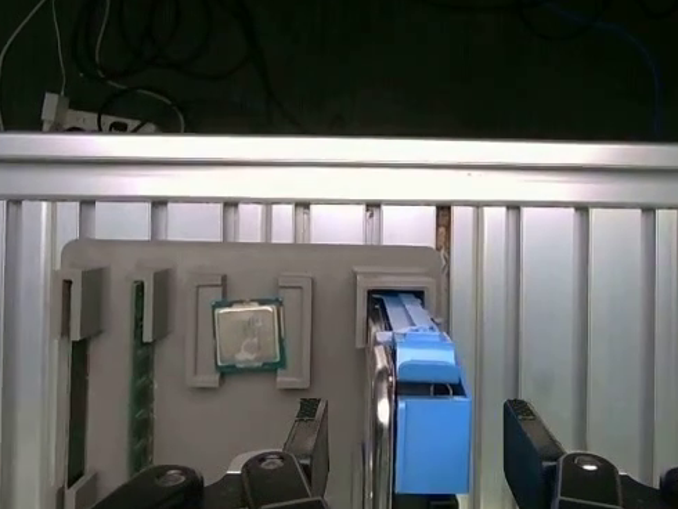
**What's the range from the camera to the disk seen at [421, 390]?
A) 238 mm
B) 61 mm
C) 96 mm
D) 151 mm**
D) 151 mm

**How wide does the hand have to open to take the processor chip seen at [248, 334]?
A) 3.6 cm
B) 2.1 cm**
A) 3.6 cm

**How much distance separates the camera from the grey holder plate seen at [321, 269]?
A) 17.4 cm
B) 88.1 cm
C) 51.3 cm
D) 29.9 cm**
D) 29.9 cm

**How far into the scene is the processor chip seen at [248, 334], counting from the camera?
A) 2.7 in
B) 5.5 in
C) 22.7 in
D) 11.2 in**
D) 11.2 in

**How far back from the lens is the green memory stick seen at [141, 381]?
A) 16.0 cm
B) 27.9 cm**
B) 27.9 cm

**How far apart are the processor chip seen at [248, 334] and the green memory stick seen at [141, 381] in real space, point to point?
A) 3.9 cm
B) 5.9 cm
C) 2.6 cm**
B) 5.9 cm

